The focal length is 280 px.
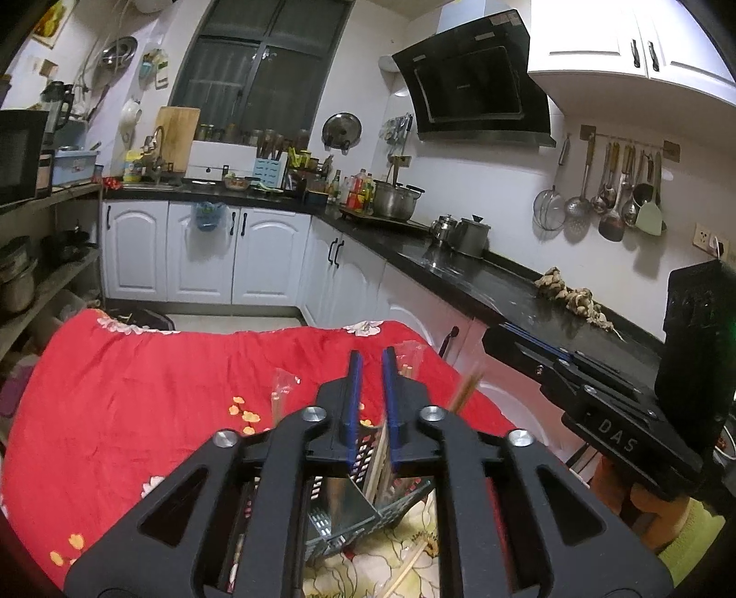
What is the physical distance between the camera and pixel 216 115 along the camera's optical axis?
62.69 inches

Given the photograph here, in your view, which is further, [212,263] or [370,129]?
[370,129]

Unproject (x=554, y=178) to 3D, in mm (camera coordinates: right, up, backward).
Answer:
(745, 457, -886)

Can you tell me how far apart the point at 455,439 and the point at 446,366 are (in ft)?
1.79

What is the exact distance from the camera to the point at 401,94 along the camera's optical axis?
1830mm

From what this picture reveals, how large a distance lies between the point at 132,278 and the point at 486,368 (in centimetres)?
174.9

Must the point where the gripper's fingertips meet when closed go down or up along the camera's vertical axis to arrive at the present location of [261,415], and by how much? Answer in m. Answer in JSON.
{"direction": "down", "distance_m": 0.135}

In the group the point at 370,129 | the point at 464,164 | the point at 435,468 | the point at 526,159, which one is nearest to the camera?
the point at 435,468

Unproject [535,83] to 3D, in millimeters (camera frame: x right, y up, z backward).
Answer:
(600, 747, -666)

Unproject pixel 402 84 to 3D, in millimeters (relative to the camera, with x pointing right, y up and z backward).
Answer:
(283, 1669, -1820)

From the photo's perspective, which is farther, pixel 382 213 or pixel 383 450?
pixel 382 213

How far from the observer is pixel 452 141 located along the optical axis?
138.9cm

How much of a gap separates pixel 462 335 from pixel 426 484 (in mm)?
451

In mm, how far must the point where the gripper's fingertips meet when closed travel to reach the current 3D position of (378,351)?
464

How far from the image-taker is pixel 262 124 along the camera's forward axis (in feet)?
5.74

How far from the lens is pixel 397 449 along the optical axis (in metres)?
0.07

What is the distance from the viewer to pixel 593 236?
0.76 m

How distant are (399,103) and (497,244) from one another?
1.48 m

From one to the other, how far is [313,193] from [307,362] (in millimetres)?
1540

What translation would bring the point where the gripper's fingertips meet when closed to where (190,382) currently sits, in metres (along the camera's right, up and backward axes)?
(-0.271, -0.102, -0.227)

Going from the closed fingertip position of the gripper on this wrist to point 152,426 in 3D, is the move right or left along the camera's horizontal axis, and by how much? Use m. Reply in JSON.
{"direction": "left", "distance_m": 0.277}

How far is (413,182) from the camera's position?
66.87 inches

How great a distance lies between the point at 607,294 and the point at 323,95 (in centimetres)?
216.5

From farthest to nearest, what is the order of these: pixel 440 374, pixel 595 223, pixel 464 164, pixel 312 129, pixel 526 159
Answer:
pixel 312 129 → pixel 464 164 → pixel 526 159 → pixel 595 223 → pixel 440 374

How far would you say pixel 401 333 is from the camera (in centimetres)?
65.1

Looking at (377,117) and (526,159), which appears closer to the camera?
(526,159)

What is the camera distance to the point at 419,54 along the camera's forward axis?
1.07 m
